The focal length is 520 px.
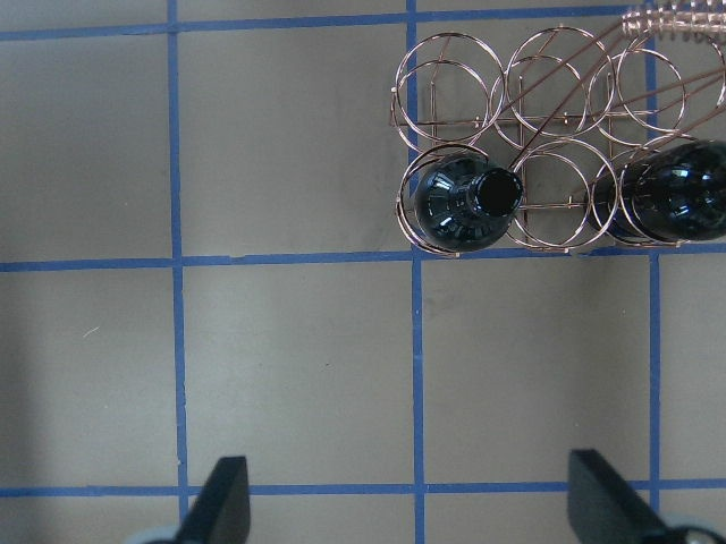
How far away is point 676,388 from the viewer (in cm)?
52.6

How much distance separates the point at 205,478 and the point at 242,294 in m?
0.20

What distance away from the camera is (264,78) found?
529 millimetres

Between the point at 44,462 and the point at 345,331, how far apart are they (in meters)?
0.35

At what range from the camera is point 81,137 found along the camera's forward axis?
1.756 feet

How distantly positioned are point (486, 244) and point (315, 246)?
0.687 feet

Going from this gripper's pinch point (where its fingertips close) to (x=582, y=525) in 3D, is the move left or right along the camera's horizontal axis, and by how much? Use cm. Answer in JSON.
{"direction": "right", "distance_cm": 4.5}

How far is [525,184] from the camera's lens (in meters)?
0.52

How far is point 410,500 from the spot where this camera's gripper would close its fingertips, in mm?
419

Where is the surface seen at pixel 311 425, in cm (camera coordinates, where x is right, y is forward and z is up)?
(-6.0, 53.8, -16.1)

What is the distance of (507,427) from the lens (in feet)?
1.75

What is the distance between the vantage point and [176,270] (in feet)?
1.76

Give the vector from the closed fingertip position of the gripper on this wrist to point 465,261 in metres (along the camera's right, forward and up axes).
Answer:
(0.086, 0.369, 0.067)

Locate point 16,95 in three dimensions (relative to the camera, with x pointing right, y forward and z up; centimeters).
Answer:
(-36.4, 53.5, 17.8)

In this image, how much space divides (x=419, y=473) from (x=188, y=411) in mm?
245

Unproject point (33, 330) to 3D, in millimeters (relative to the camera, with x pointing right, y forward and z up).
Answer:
(-350, 542, -64)

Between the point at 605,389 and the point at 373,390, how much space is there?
23.4 cm

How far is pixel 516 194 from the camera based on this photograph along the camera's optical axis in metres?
0.27

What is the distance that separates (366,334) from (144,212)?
25.9 cm

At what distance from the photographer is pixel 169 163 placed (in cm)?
53.4

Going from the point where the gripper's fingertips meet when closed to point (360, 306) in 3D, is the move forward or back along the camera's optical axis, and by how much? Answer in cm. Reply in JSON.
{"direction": "forward", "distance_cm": 37.3}

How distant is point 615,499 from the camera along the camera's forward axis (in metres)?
0.12
